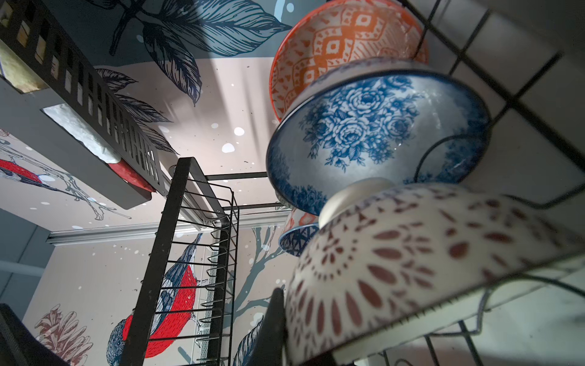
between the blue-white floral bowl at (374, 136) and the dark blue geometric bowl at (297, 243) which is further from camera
I think the dark blue geometric bowl.
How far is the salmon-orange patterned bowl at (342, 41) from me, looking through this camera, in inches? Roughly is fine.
Its depth is about 6 inches.
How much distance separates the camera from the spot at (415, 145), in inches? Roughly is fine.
I'd say 6 inches.
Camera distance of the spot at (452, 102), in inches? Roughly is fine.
Close to 4 inches.
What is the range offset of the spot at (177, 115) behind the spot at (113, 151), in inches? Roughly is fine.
Roughly 6 inches.
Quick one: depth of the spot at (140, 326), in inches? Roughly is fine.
7 inches, roughly.
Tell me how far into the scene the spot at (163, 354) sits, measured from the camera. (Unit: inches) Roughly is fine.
Depth: 23 inches.
